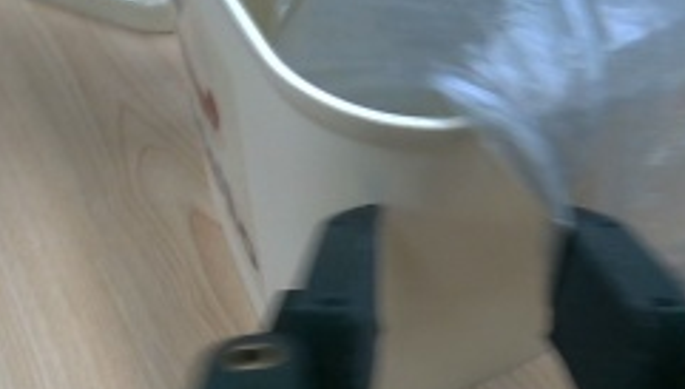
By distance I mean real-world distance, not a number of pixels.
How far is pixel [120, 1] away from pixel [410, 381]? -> approx. 24.3 centimetres
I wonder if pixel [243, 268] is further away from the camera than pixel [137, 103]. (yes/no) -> no
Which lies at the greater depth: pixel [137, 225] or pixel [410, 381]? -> pixel [137, 225]
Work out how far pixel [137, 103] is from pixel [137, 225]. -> approx. 7.1 centimetres
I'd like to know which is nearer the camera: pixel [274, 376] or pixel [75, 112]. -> pixel [274, 376]
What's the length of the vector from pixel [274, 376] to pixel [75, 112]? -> approx. 25.6 centimetres
